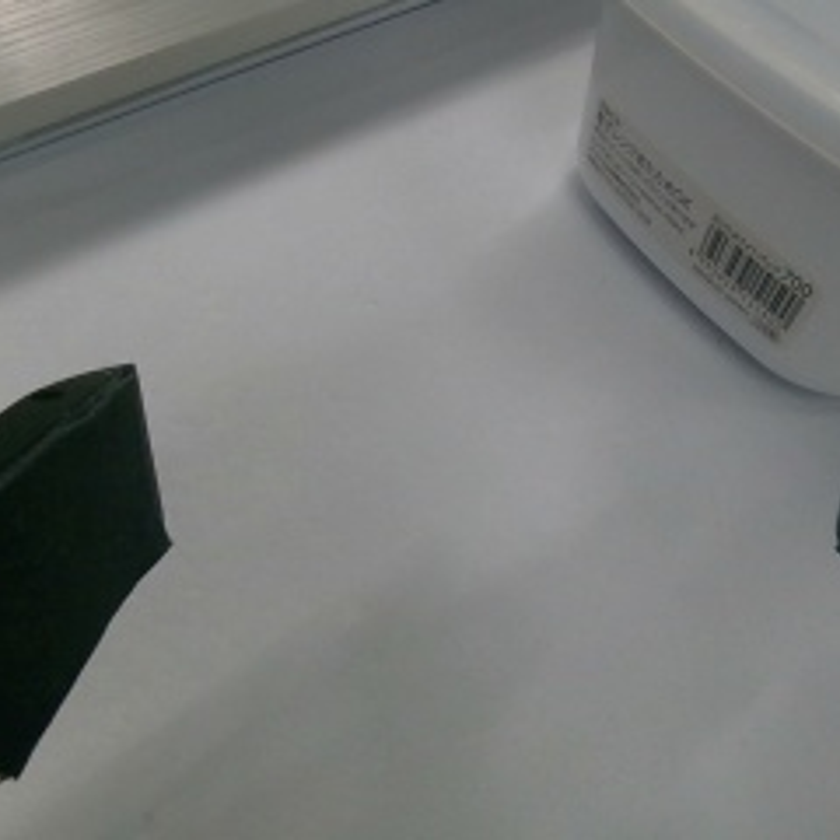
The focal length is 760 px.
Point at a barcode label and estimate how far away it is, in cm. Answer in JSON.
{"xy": [750, 274], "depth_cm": 15.9}
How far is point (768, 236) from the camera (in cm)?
15.0
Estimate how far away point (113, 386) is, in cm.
8.7
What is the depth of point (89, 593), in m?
0.081
